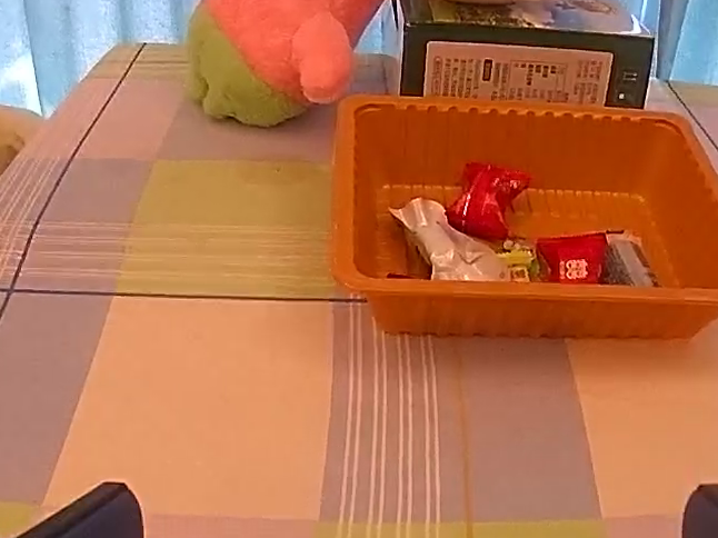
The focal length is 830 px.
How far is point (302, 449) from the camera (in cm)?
44.2
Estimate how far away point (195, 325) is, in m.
0.512
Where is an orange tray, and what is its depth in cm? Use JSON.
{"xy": [636, 171], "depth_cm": 64.2}
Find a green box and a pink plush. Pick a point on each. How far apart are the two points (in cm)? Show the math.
Green box: pixel (575, 47), depth ≈ 63.1 cm
Pink plush: pixel (278, 26), depth ≈ 66.4 cm
Difference in the image plane ≈ 24.2 cm
Depth difference = 66.4 - 63.1 = 3.3 cm
Straight-line distance = √(difference in the image plane² + depth difference²) = √(24.2² + 3.3²) = 24.4 cm
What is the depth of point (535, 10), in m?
0.646
